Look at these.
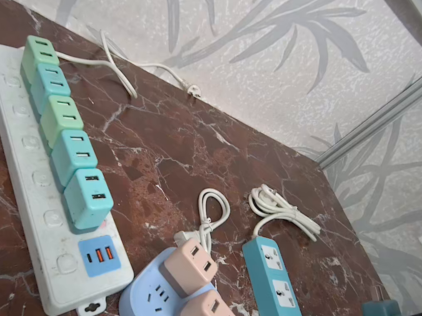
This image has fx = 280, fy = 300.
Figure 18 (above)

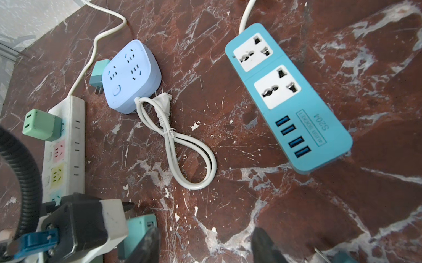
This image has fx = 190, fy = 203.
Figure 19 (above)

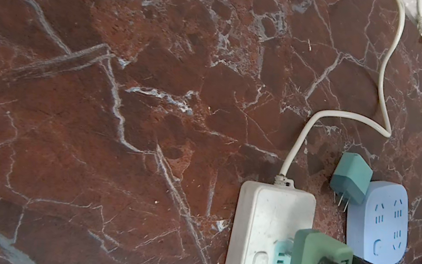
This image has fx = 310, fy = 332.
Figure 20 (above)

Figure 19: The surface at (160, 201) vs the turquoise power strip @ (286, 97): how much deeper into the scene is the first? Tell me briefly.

Approximately 6.5 cm.

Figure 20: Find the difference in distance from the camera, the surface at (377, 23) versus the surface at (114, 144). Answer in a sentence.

The surface at (377, 23) is farther by 13.7 cm.

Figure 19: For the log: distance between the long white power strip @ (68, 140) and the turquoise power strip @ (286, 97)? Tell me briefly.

Roughly 35.8 cm.

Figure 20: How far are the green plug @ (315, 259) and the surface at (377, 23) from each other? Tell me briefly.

~31.4 cm

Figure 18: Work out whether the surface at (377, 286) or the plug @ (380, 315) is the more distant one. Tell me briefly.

Probably the surface at (377, 286).

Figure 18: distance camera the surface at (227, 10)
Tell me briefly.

Looks like 58.4 cm.

